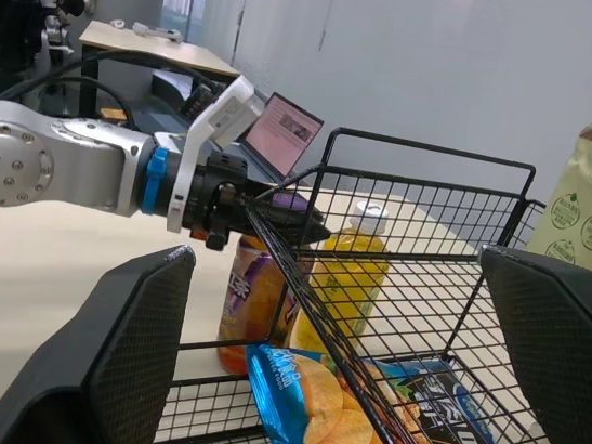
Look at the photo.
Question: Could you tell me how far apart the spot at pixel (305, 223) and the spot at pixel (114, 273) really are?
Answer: 21.2 centimeters

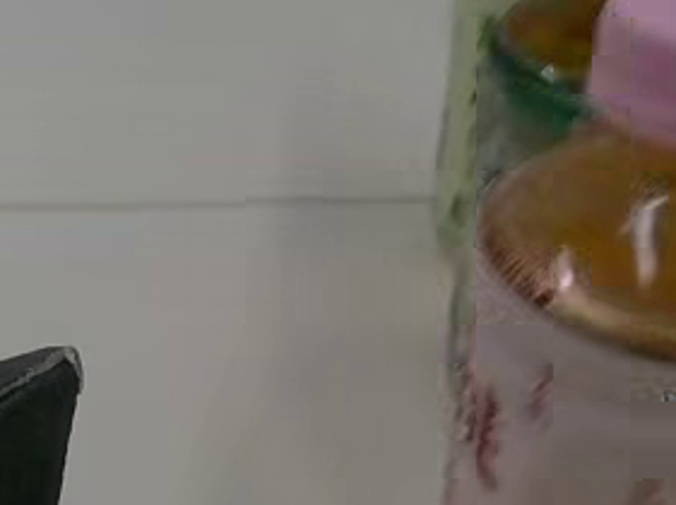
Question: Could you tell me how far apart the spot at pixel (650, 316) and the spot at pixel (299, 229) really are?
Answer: 21.9 centimeters

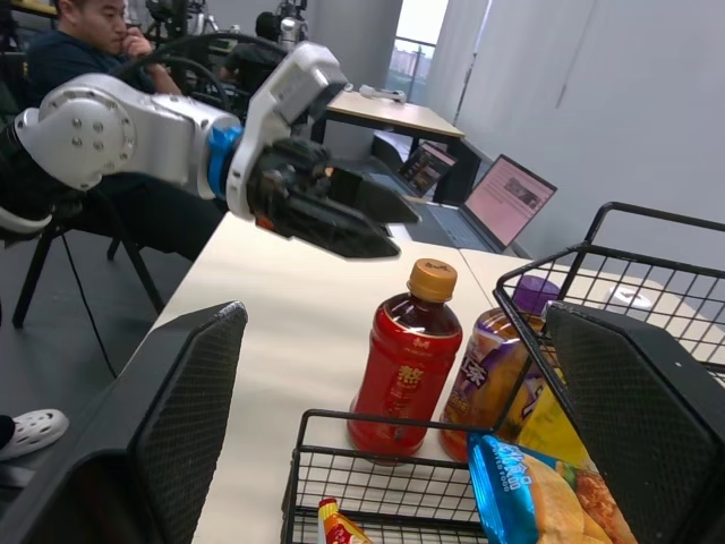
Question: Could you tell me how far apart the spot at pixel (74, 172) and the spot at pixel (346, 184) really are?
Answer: 18.3 centimeters

